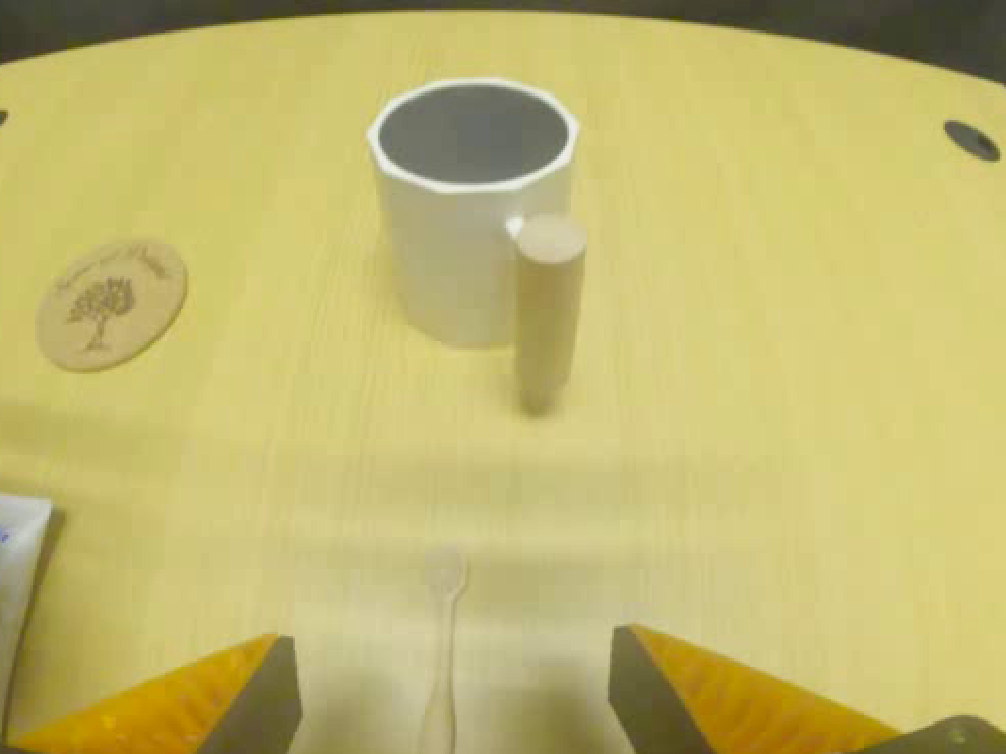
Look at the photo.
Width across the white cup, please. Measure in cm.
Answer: About 6.7 cm
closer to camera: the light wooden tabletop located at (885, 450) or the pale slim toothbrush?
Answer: The pale slim toothbrush
